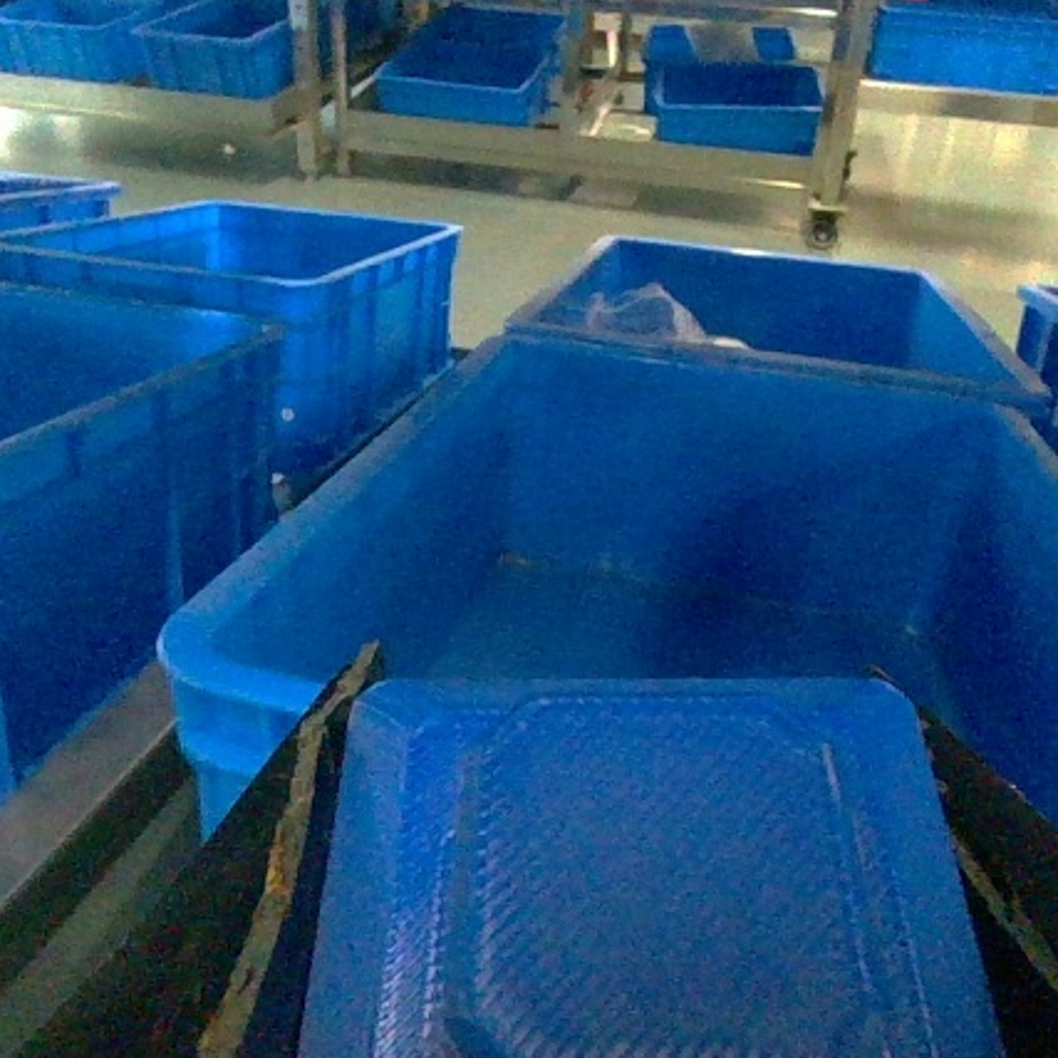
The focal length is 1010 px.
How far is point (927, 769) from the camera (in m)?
0.069
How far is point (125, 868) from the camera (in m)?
0.440
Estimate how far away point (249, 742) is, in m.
0.277
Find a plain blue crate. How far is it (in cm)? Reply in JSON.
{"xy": [543, 865], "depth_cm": 6.4}
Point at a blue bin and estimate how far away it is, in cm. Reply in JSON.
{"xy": [358, 288], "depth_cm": 85.1}
